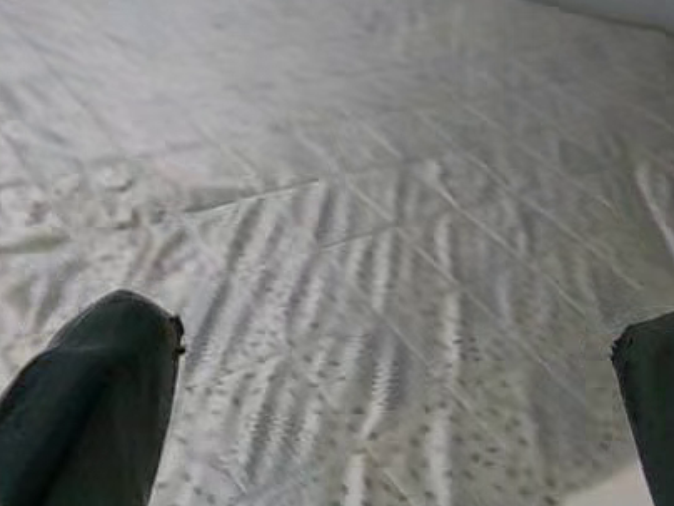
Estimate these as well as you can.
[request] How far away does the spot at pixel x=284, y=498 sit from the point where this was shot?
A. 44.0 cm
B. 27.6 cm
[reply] A
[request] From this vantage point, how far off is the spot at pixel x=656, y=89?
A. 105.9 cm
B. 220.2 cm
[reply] A
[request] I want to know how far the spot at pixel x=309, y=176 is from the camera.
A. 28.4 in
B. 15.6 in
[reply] A
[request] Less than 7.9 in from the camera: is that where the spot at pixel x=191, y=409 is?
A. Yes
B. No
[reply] B
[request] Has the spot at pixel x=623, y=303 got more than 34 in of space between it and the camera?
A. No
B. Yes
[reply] A
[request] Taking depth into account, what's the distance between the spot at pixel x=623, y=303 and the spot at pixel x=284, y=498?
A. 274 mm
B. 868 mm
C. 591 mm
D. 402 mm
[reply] D
